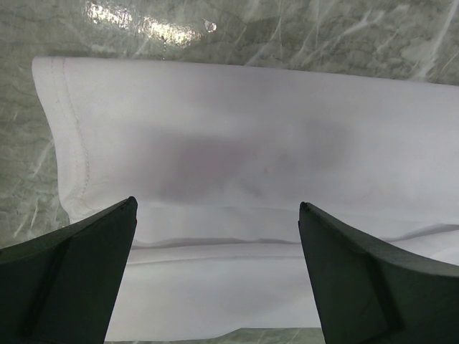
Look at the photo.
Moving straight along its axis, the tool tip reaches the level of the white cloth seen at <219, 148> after 0.058 metres.
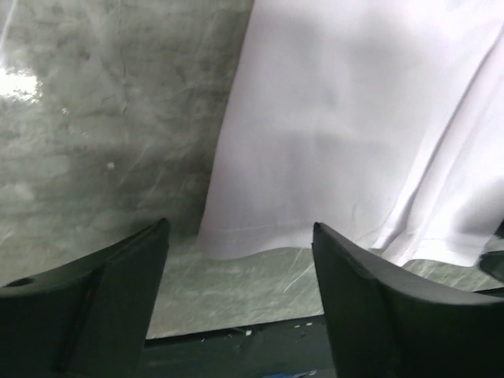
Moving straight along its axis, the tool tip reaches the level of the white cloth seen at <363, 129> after 0.047 metres.
